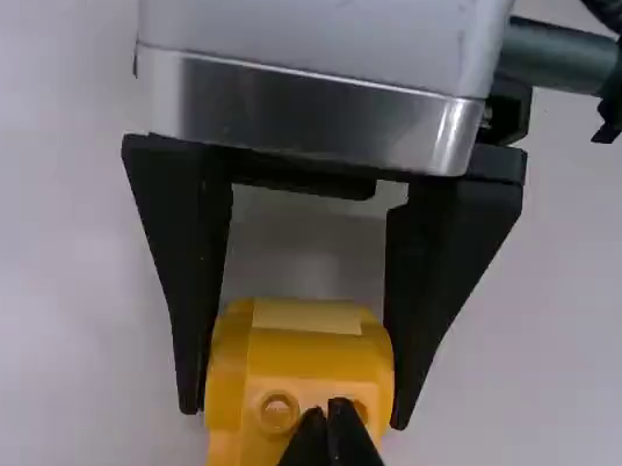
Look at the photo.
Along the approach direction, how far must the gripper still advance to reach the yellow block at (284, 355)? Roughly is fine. 0.02 m
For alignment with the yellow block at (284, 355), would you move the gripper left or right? left
